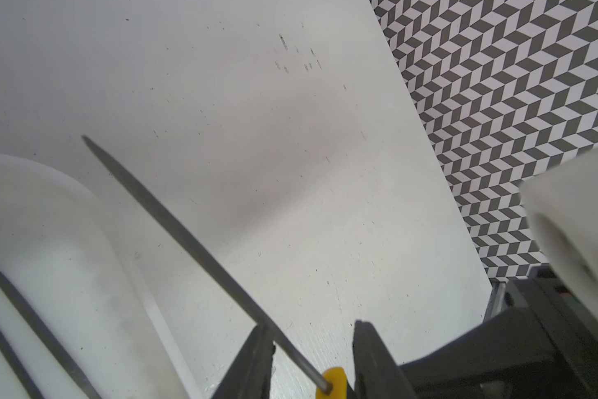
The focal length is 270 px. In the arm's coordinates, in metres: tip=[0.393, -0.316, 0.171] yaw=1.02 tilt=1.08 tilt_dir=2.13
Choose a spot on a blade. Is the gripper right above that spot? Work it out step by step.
Blade: at (17, 300)
Going straight down, the gripper lands at: (164, 314)
Error right in the image ≈ -0.082 m
Error up in the image ≈ 0.009 m
Image right, in the arm's axes = (cos(yaw), sin(yaw)) = (cos(1.02), sin(1.02)) = (0.523, 0.852)
Image up, in the arm's axes = (-sin(yaw), cos(yaw)) = (-0.852, 0.523)
Move = error right × image right + error up × image up = -0.082 × (0.523, 0.852) + 0.009 × (-0.852, 0.523) = (-0.051, -0.065) m
New position = tip + move = (0.393, -0.316) + (-0.051, -0.065) = (0.342, -0.381) m
Distance to move = √((-0.051)² + (-0.065)²) = 0.083 m
Lined up (within 0.02 m)? 0.083 ≥ 0.02, so no
